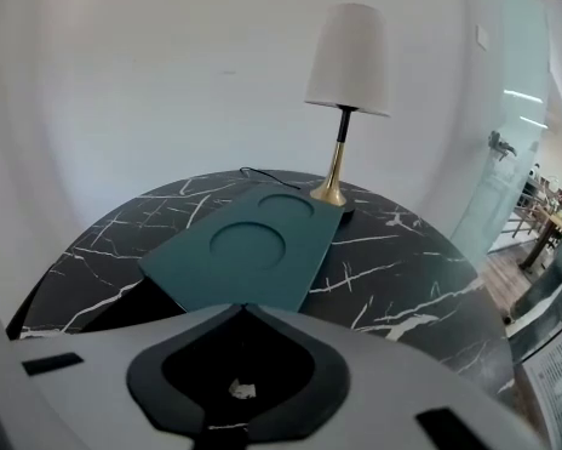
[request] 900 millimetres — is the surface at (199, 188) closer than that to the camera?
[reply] yes
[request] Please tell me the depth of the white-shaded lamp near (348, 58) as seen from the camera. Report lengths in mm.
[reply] It's 210 millimetres away.
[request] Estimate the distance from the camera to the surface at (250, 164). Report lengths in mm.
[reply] It's roughly 563 millimetres from the lens.
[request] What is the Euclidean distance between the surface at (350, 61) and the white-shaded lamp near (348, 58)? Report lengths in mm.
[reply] approx 5 millimetres
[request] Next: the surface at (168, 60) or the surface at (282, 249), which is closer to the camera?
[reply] The surface at (282, 249) is in front.
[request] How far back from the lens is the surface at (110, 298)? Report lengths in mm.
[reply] 163 millimetres, roughly.
